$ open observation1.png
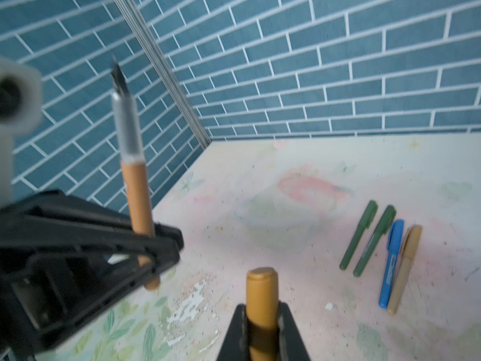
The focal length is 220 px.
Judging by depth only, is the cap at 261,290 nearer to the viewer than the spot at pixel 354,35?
Yes
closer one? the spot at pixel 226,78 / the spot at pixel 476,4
The spot at pixel 476,4
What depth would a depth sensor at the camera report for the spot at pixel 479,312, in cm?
22.8 cm
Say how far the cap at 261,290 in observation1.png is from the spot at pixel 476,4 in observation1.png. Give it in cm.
51.2 cm
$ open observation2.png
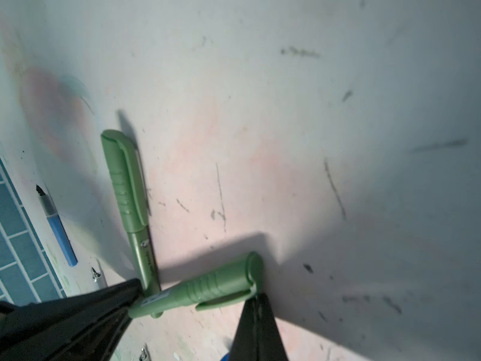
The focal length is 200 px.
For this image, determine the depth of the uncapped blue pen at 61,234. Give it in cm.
31.3 cm
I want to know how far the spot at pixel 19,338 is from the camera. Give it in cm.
12.5 cm
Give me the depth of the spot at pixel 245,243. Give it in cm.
8.9 cm
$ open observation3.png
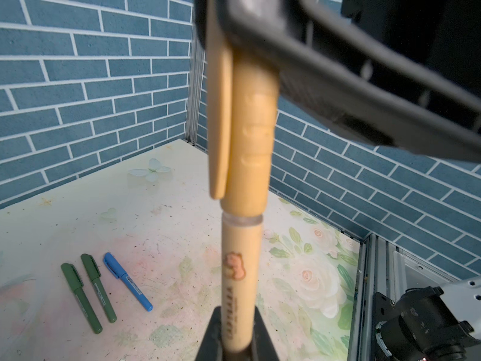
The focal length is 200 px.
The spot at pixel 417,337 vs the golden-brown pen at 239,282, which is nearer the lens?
The golden-brown pen at 239,282
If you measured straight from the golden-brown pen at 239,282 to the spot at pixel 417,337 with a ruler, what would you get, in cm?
41.4 cm
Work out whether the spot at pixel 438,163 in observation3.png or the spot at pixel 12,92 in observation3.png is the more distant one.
The spot at pixel 438,163 in observation3.png
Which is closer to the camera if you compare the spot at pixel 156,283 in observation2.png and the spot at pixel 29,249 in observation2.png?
The spot at pixel 156,283 in observation2.png
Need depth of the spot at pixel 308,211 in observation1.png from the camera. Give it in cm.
43.8 cm
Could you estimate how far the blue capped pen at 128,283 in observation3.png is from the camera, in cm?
34.6 cm
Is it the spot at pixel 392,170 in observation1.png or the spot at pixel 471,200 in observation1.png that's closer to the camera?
The spot at pixel 471,200 in observation1.png
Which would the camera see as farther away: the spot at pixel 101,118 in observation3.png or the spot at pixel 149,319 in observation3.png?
The spot at pixel 101,118 in observation3.png
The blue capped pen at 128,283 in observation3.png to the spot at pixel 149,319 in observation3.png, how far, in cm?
7.2 cm
